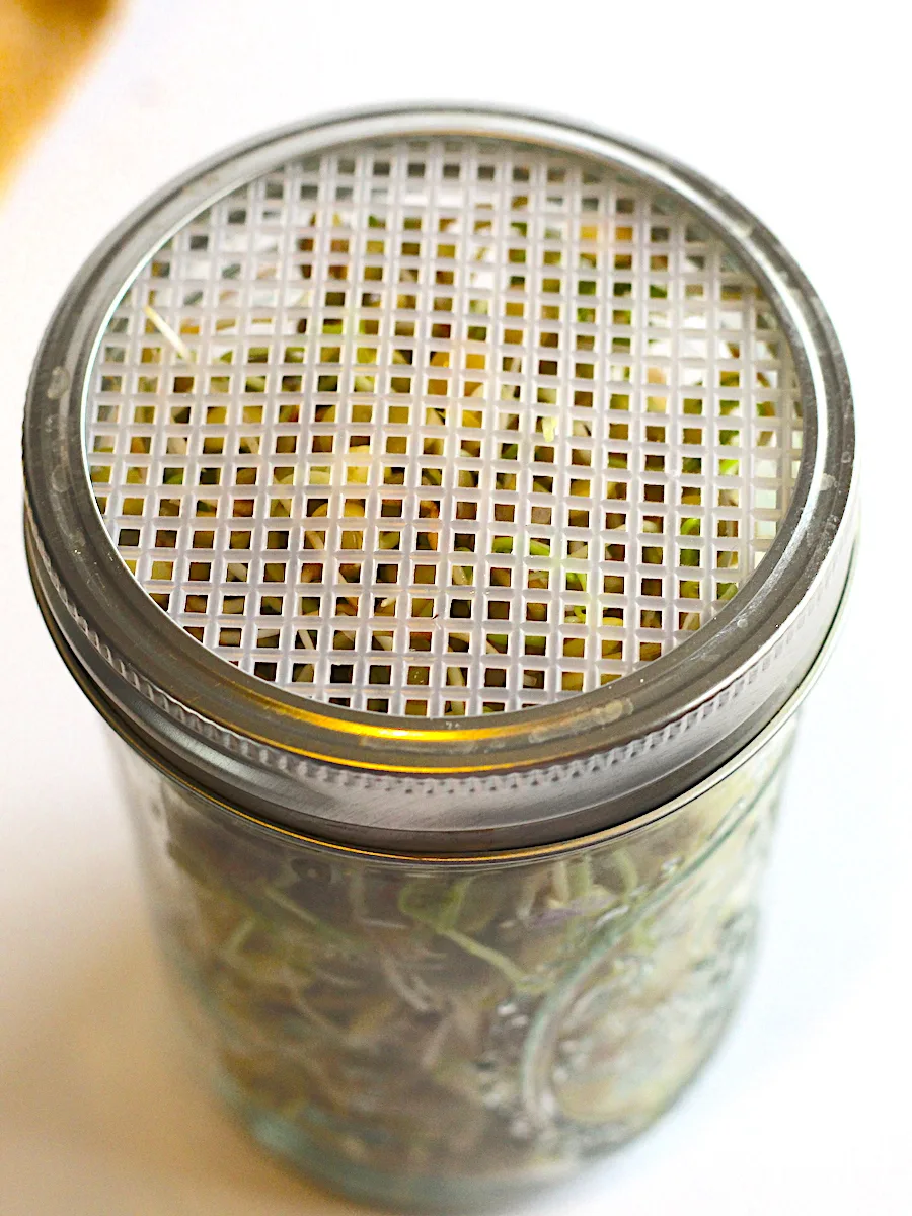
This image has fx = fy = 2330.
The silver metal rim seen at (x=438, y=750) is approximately 8.9 centimetres in width.
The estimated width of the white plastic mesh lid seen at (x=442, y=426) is 8.4 centimetres.
